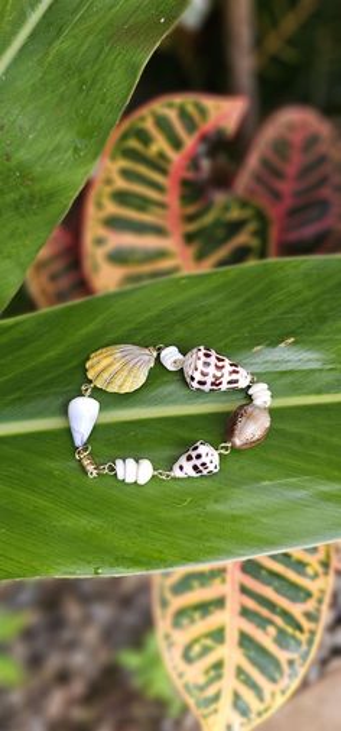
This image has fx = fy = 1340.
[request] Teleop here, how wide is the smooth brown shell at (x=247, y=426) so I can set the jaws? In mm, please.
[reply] 15
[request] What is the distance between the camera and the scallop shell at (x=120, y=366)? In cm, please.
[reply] 49.8
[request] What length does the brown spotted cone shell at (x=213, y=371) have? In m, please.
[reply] 0.026
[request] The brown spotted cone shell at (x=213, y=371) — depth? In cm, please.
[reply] 49.2
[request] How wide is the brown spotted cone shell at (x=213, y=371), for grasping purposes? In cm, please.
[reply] 1.4
